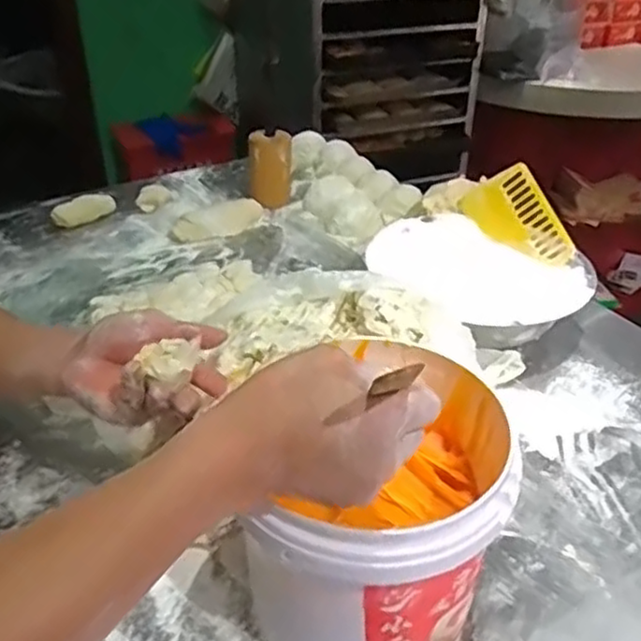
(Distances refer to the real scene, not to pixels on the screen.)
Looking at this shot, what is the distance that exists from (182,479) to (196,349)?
0.738 ft

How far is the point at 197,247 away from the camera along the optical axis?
1.09 m

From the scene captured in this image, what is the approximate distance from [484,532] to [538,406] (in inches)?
15.14

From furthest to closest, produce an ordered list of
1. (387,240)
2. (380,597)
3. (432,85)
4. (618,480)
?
(432,85)
(387,240)
(618,480)
(380,597)

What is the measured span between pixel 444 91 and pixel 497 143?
21.5 centimetres

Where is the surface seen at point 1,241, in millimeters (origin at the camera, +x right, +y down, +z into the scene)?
(-505, -125, 1119)

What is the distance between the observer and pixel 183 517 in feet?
1.21

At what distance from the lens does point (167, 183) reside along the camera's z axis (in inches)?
50.52

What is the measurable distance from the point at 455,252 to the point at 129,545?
2.208 feet

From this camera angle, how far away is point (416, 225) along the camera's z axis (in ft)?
3.25

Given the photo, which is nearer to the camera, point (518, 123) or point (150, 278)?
point (150, 278)

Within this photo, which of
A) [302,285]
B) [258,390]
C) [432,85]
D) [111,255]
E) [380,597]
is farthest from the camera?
[432,85]

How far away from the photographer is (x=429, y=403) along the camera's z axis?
402 mm

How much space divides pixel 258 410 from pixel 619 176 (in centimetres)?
205.3

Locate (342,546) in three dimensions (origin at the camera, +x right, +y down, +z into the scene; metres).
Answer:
(0.013, 0.132, 0.413)

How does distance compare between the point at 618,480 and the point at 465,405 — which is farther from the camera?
the point at 618,480

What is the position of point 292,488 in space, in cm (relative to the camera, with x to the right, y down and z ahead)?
(-1.5, 9.2, 38.9)

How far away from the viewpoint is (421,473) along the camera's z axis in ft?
1.80

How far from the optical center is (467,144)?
1982mm

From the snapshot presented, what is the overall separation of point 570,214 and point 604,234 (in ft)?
1.30

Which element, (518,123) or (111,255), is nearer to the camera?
(111,255)

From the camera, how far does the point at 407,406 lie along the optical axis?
1.271 ft

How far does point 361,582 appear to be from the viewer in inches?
16.95
